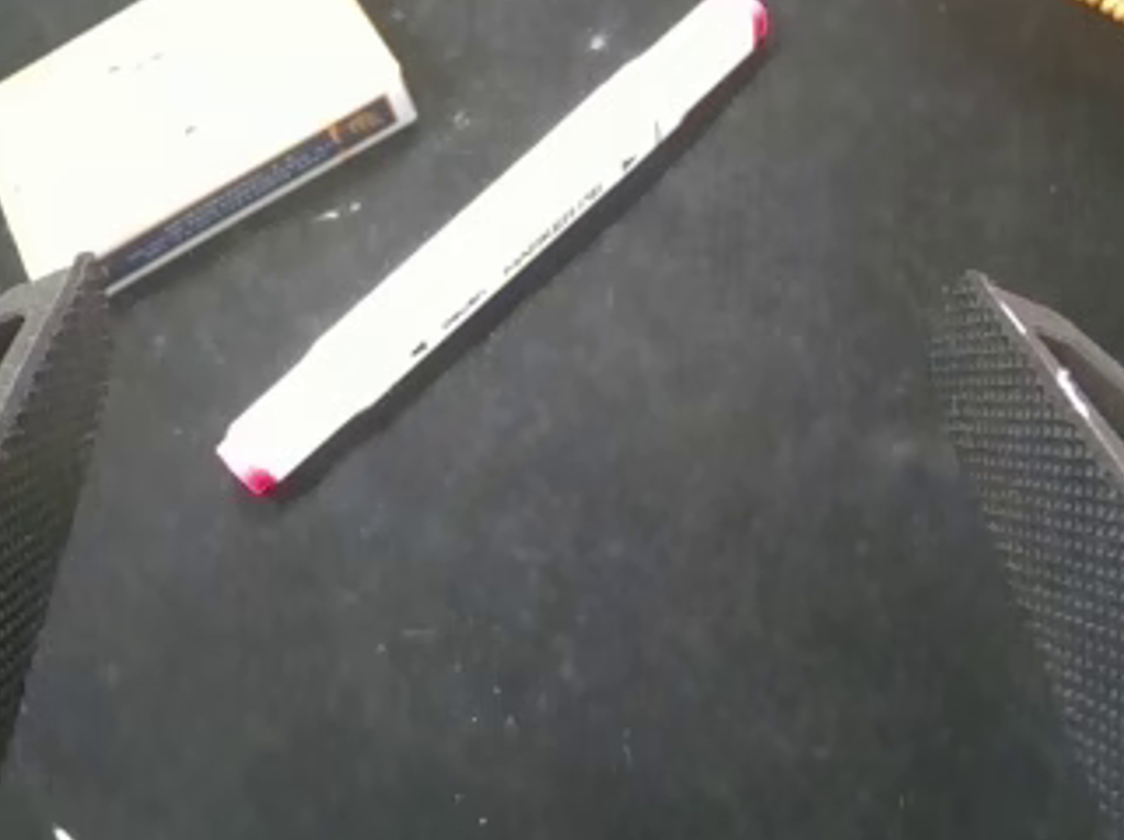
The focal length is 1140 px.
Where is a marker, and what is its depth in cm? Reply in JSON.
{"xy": [495, 239], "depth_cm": 23.7}
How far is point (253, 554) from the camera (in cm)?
23.3
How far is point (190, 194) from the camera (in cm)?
25.4
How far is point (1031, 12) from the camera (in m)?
0.24
